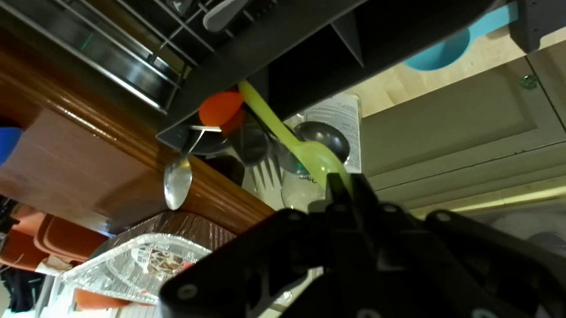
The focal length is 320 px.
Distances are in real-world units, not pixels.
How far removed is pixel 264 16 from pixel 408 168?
65.5cm

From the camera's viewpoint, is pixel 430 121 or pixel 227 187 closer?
pixel 227 187

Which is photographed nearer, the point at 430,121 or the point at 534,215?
the point at 534,215

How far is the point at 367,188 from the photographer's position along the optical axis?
0.481 ft

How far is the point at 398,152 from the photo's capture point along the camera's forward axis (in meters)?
0.890

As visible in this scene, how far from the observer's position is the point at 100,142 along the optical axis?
33.4cm

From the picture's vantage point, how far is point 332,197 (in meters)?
0.146

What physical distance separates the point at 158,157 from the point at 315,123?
19.6 centimetres

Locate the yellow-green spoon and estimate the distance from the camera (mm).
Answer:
[305, 152], 178 mm

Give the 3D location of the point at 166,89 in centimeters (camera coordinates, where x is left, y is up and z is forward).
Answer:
(13.4, 8.0, 36.4)

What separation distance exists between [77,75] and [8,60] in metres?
0.055

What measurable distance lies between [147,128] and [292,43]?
211mm

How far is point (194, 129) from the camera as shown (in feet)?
1.107

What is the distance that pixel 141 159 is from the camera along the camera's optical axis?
0.358 m

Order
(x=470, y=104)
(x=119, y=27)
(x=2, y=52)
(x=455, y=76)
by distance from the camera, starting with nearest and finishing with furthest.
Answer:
(x=2, y=52), (x=119, y=27), (x=455, y=76), (x=470, y=104)

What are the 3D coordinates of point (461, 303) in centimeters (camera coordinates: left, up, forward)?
(-3.9, -3.2, 7.2)

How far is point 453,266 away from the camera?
0.288 feet

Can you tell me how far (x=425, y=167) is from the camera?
0.821 m
